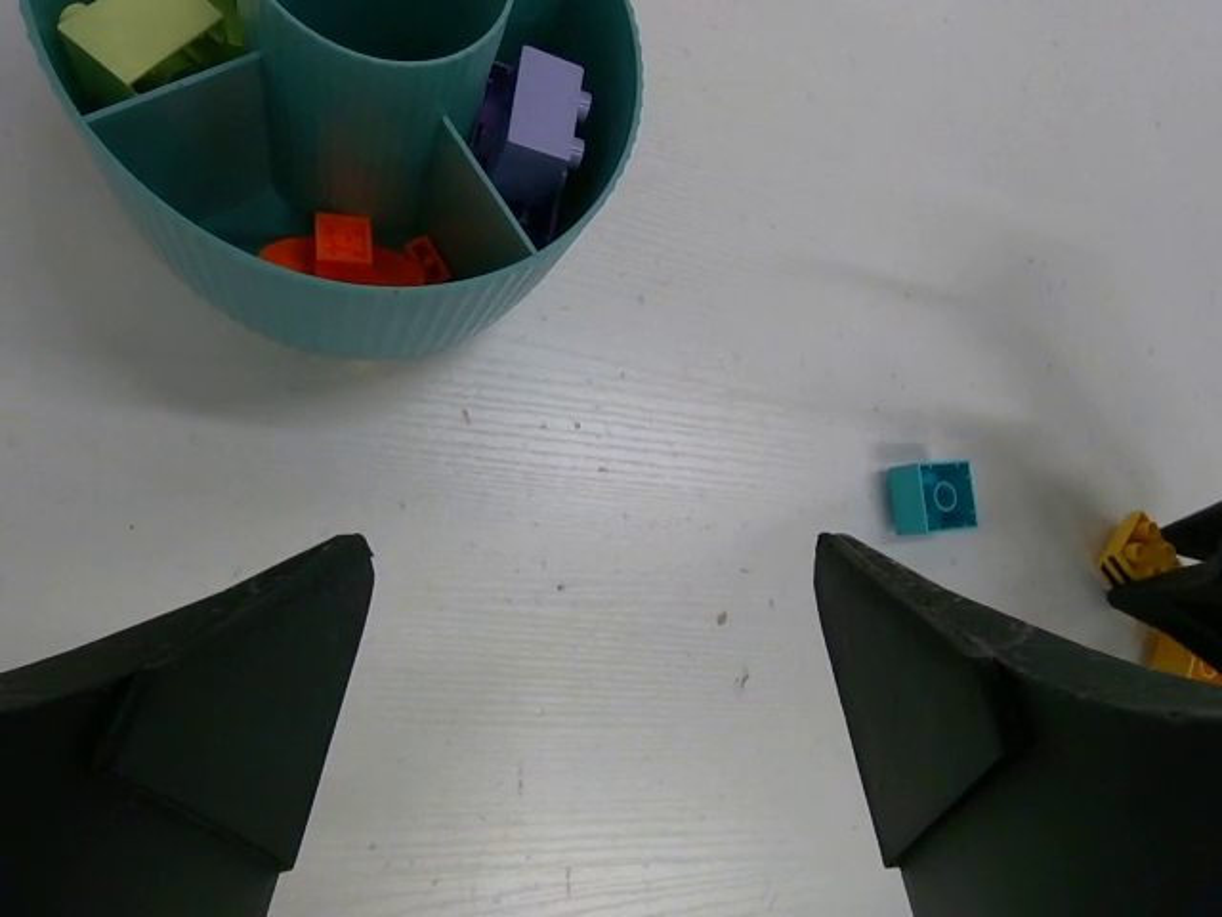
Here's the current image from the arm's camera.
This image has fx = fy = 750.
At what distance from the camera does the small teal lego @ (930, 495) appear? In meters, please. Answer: Its depth is about 0.333 meters.
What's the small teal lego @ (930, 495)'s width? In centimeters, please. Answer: I'd put it at 3.8 centimeters.
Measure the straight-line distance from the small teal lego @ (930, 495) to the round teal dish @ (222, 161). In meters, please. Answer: About 0.297 meters.
